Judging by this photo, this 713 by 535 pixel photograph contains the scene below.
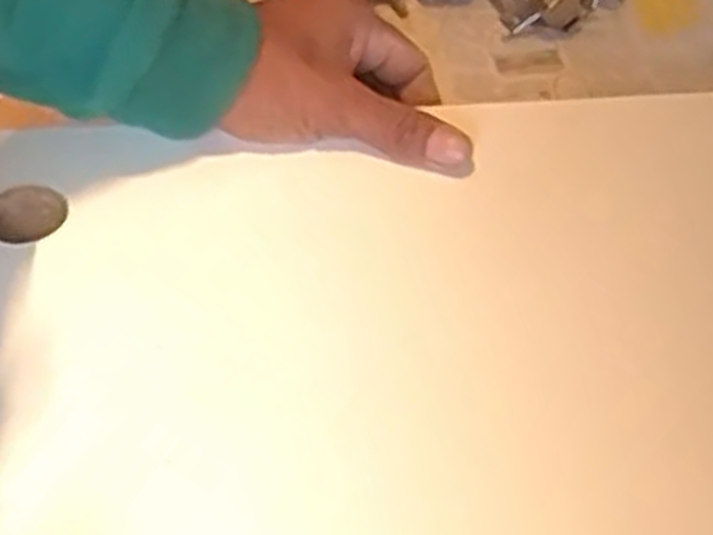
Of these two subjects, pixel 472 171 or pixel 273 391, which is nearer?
pixel 273 391

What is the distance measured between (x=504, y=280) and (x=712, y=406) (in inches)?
4.15

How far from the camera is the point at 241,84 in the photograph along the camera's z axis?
46.7 cm

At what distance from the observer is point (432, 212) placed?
477mm

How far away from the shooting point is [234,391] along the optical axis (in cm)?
42.7

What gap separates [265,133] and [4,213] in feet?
0.382

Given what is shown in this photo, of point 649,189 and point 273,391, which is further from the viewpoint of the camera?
point 649,189

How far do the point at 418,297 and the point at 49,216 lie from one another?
16.3 cm

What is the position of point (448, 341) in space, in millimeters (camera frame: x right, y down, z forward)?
(41, 32, 457)

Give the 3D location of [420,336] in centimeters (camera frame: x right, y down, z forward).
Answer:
(2.9, 3.1, 46.0)

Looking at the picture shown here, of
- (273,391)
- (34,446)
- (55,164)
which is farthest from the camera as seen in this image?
(55,164)

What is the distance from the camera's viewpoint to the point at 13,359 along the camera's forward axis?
40.4cm

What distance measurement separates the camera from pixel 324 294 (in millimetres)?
457

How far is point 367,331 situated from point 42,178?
15.9 centimetres

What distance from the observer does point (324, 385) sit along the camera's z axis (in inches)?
17.10

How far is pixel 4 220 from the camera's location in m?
0.459

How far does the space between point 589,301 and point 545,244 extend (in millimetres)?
35

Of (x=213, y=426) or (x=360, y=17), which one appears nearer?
(x=213, y=426)

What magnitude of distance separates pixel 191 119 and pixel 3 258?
0.100 m

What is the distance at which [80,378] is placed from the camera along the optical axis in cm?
40.9

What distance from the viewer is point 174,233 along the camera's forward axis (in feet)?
1.509

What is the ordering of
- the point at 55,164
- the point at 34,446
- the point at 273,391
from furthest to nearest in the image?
the point at 55,164
the point at 273,391
the point at 34,446

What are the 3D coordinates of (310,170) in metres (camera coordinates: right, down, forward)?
(-0.021, -0.045, 0.485)
